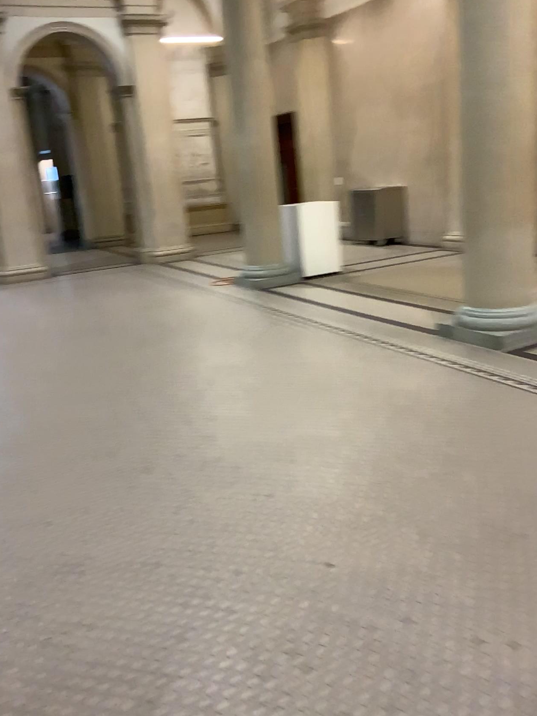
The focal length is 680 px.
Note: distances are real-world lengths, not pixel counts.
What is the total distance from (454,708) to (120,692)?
3.18 ft

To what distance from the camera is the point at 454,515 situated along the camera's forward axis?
9.50ft

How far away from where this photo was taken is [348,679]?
6.73 feet

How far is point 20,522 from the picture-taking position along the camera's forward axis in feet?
10.5

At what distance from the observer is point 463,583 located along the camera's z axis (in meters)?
2.45

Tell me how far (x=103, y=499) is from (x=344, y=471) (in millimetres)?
1177

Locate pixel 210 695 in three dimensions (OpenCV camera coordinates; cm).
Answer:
(-17, 99, 204)

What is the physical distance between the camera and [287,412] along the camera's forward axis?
428 centimetres

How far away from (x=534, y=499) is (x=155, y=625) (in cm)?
168

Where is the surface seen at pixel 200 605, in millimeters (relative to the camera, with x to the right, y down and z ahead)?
(-240, 874, 2455)

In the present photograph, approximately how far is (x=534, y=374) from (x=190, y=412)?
2300mm

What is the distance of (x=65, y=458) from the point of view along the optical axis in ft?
12.8

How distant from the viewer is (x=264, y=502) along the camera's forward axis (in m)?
3.15

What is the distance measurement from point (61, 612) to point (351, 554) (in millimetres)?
1087

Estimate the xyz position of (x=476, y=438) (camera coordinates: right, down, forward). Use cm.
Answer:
(111, 43, 363)

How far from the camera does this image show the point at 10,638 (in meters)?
2.39

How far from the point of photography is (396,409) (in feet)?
13.6
